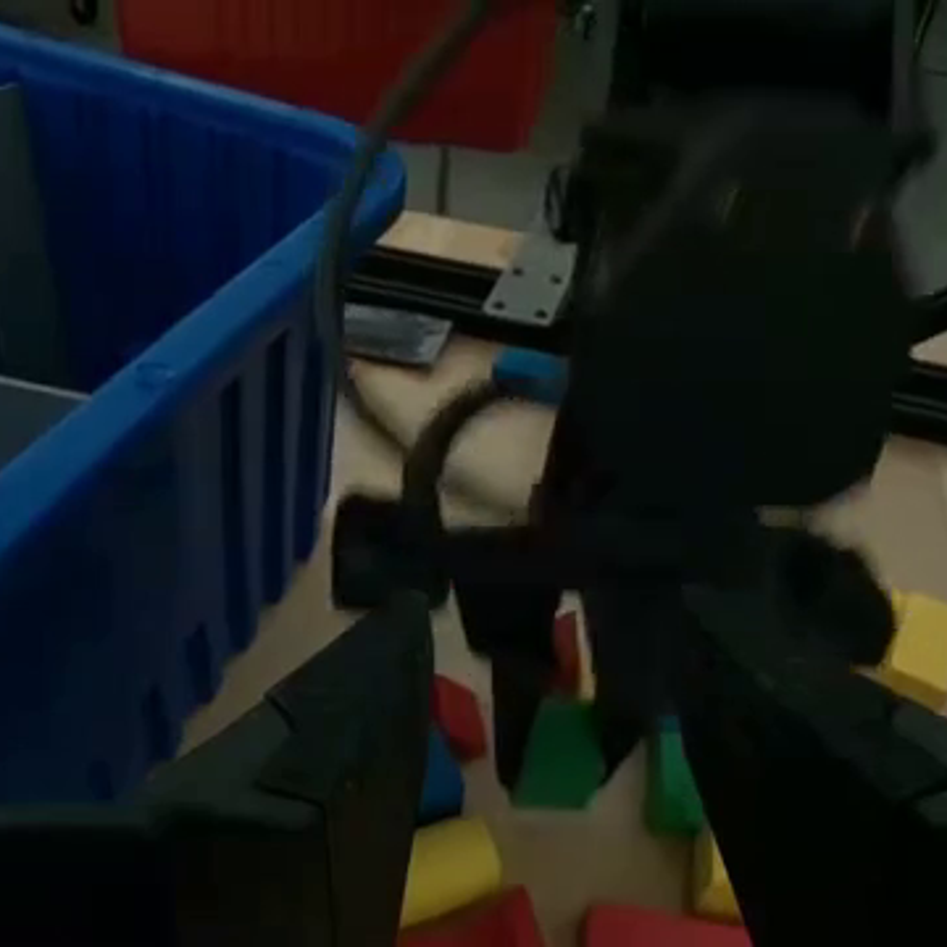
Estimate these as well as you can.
The green block at (561, 777) is, relative to the gripper in this image, on the right.
The gripper lines up with the yellow block at (456, 858) by moving to the left.
